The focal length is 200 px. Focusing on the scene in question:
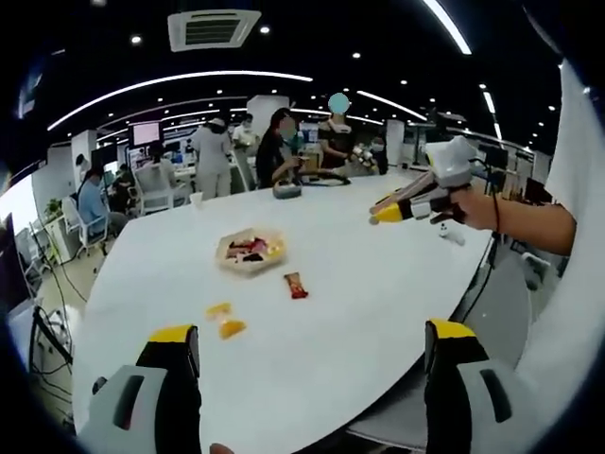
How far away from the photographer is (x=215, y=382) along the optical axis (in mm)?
219

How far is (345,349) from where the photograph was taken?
29.2 cm

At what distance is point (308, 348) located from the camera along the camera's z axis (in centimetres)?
29.6

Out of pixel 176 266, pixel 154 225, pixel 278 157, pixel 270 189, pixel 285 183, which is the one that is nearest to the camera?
pixel 176 266

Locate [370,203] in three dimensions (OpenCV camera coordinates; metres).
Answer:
(0.314, -0.143, 0.983)

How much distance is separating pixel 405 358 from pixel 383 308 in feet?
0.41

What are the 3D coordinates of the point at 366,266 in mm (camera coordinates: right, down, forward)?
(153, 90, 509)

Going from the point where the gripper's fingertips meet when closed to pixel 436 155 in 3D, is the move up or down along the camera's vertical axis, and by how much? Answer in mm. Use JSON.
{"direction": "up", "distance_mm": 167}

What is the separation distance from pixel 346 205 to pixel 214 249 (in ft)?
2.07

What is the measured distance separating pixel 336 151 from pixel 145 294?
1.65 metres

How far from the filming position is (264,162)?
141.1 cm

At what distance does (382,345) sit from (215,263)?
459mm

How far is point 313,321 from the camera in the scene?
0.35 meters

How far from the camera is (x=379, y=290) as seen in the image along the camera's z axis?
1.381 ft

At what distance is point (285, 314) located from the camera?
36.5 cm

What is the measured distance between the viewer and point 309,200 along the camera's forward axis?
39.59 inches

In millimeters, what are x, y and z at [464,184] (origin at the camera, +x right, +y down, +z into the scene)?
(248, -75, 241)

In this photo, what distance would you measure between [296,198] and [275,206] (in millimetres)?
162

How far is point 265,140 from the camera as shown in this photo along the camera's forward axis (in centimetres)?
139.6

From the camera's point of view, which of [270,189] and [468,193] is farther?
[270,189]

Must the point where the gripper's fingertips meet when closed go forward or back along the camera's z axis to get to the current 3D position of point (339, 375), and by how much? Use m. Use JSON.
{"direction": "forward", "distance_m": 0.124}

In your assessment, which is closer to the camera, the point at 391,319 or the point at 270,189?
the point at 391,319

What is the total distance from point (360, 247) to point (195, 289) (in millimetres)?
476

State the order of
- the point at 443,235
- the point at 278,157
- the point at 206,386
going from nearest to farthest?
1. the point at 206,386
2. the point at 443,235
3. the point at 278,157

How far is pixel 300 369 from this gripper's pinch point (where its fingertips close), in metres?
0.21

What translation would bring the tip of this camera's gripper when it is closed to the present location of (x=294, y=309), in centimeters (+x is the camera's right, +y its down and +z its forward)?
(-2.5, 10.4, 25.3)

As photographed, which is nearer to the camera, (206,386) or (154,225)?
(206,386)
